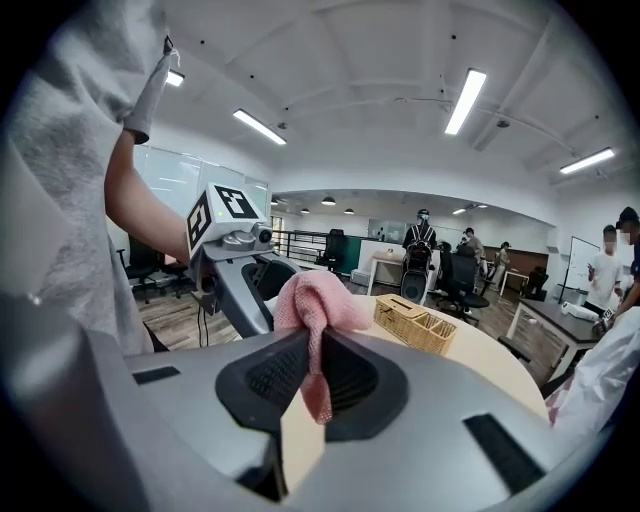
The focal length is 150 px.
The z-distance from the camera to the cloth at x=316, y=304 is 4.3 inches.
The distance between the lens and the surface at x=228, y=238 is 6.0 inches.
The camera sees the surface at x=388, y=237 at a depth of 174.1 inches.
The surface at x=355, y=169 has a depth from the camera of 126.5 inches.
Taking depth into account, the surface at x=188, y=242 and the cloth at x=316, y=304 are 6.6 inches apart.
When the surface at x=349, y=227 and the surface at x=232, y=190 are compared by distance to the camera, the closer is the surface at x=232, y=190.
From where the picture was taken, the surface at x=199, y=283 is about 5.5 inches away.
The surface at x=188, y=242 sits 5.9 inches from the camera.
